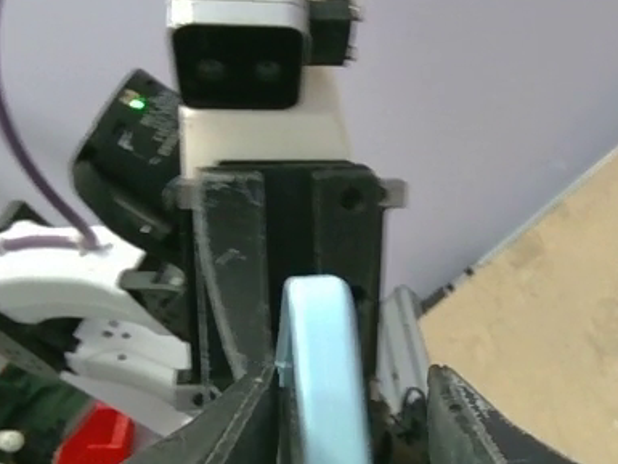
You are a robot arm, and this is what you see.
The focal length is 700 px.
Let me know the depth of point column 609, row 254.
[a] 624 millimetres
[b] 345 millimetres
a
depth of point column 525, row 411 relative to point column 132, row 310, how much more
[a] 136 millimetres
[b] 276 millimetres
a
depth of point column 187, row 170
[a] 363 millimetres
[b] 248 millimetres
b
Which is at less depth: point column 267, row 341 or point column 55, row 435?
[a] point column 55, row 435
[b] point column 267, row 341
b
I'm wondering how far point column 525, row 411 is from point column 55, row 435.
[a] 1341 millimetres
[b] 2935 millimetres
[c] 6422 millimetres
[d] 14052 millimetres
a
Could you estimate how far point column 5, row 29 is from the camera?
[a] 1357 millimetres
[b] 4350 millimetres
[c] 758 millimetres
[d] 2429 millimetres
c
